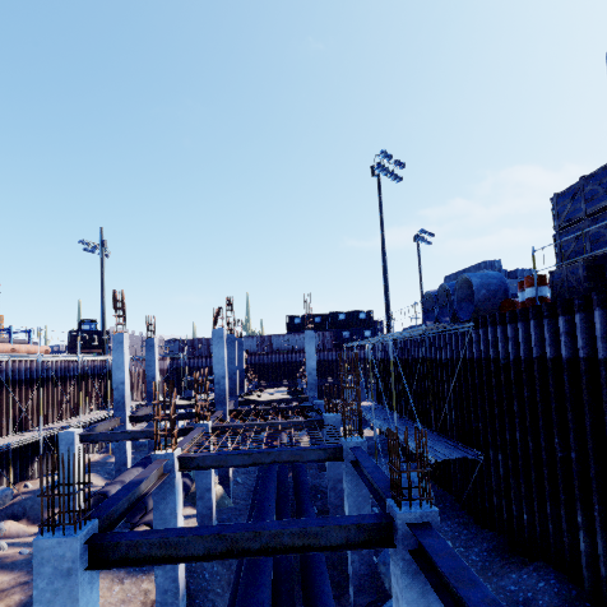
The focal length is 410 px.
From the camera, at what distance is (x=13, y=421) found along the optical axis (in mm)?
20358

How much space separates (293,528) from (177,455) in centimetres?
594

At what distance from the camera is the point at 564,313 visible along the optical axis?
866 centimetres

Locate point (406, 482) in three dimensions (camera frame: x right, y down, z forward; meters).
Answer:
(3.74, 6.59, 14.48)

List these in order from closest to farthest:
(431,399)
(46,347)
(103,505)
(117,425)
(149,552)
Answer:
1. (149,552)
2. (103,505)
3. (431,399)
4. (117,425)
5. (46,347)

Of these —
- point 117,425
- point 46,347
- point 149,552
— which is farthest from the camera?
point 46,347

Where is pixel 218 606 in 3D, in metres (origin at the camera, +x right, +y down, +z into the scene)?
(-2.42, 8.69, 11.04)

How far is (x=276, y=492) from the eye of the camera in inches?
554

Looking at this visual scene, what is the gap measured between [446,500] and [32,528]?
1660cm

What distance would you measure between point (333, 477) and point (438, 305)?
809 centimetres

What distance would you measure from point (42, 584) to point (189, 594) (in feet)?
25.3

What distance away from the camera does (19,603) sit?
34.6ft

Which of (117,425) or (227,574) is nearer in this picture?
(227,574)

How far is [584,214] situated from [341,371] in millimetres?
6659

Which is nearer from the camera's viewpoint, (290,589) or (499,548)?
(290,589)

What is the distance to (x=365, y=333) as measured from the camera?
2103 inches

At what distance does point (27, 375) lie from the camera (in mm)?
21735

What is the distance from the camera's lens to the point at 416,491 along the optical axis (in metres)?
14.0

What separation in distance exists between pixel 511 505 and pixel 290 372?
130ft

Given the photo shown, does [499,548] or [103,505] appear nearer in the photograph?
[103,505]

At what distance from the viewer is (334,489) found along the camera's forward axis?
1509 cm

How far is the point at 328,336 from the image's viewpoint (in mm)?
53098

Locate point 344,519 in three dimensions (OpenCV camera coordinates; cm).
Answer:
(61, 320, 580)
